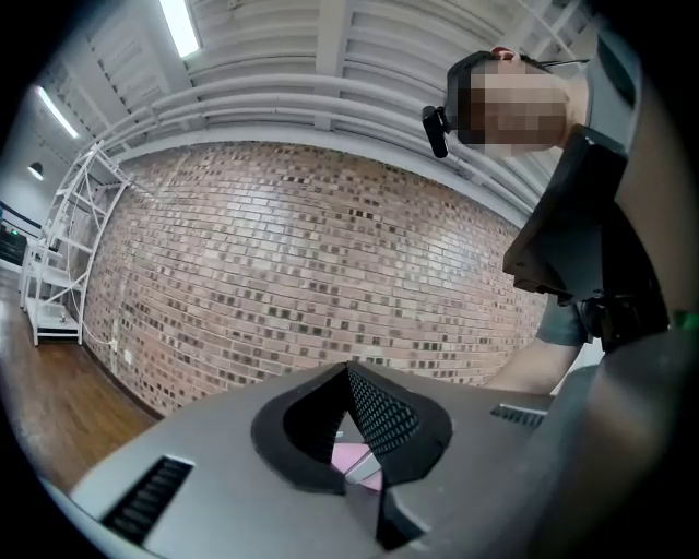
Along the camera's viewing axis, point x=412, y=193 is 121.3 cm out.
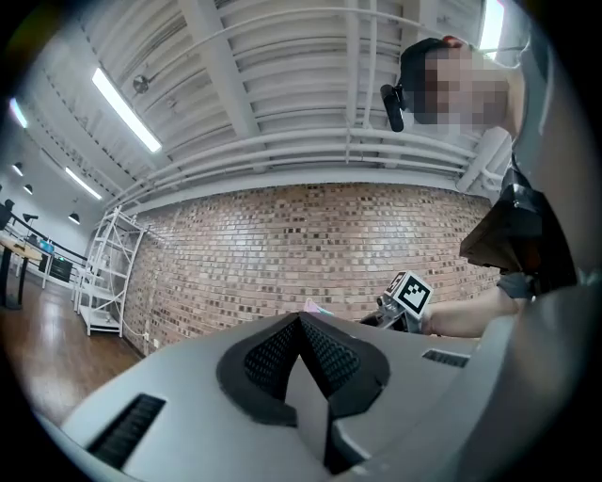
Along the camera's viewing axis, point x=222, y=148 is 130.4 cm out.
